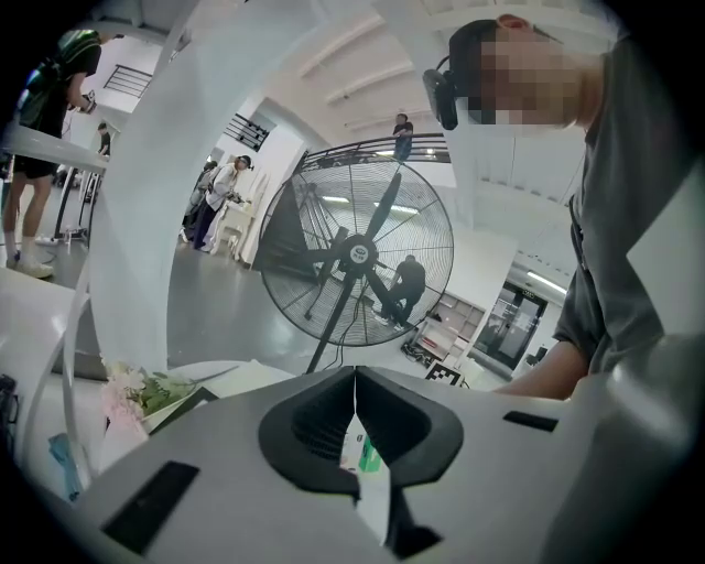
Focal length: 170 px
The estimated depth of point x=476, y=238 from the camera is 8.8 feet.
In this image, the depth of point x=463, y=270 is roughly 9.0 feet.
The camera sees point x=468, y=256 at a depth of 8.9 feet.
